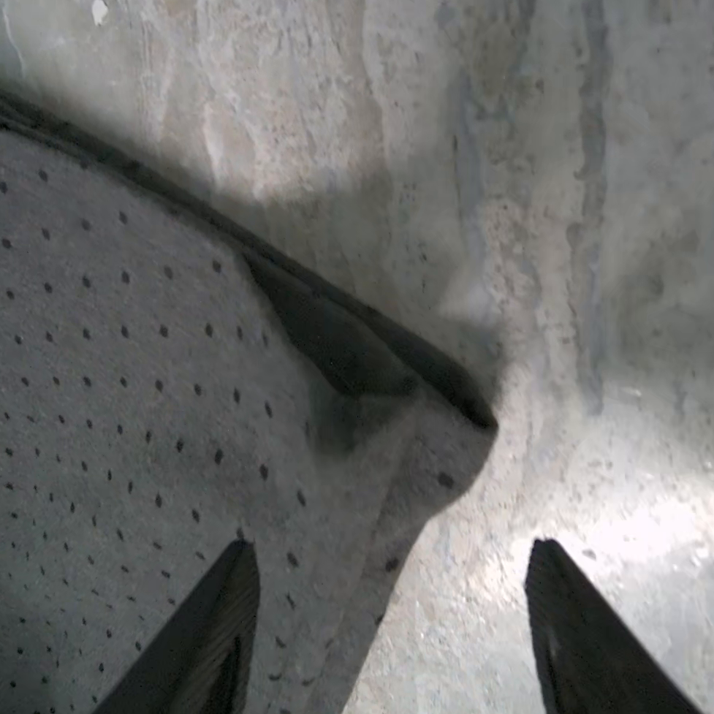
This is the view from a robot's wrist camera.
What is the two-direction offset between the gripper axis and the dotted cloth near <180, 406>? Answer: Left: 71 mm, down: 25 mm.
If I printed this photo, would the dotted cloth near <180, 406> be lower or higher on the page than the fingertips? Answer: Higher.
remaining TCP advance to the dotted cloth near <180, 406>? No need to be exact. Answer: 76 mm.
